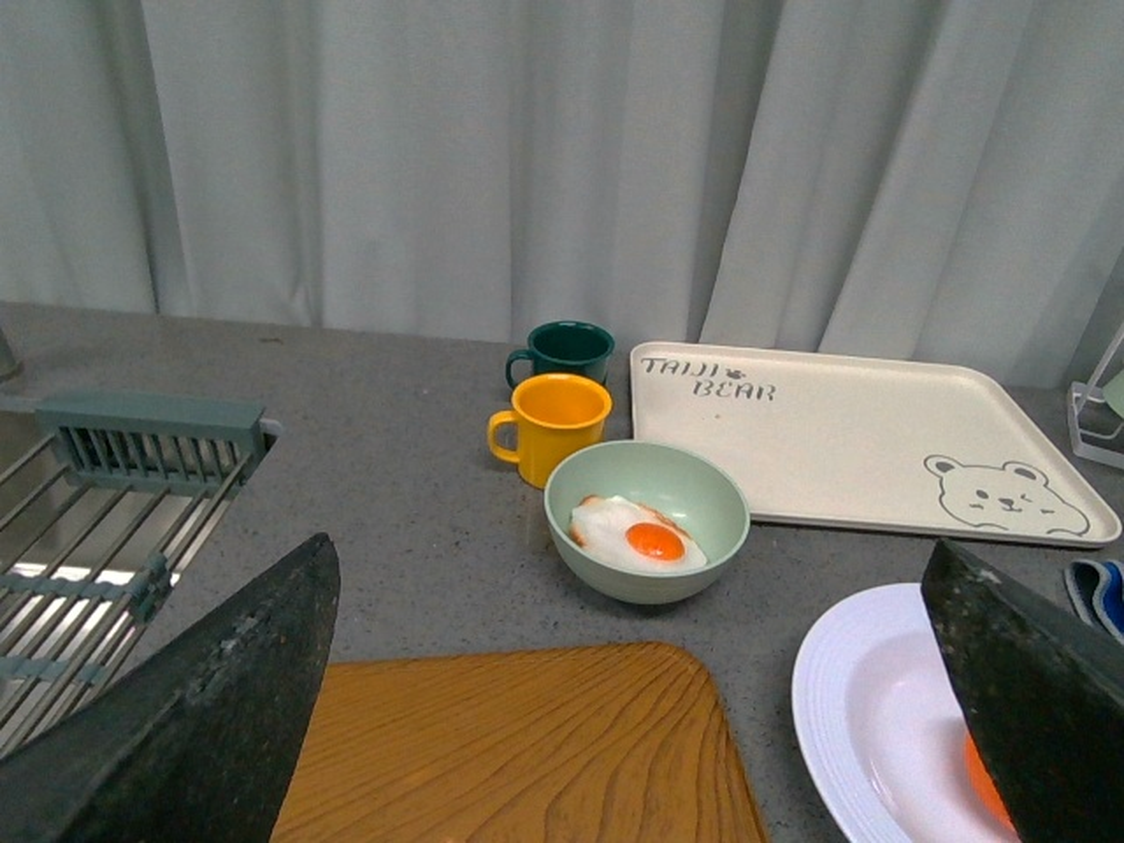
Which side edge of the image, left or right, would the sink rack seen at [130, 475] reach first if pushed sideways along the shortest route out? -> left
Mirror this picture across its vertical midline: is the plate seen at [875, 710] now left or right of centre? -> left
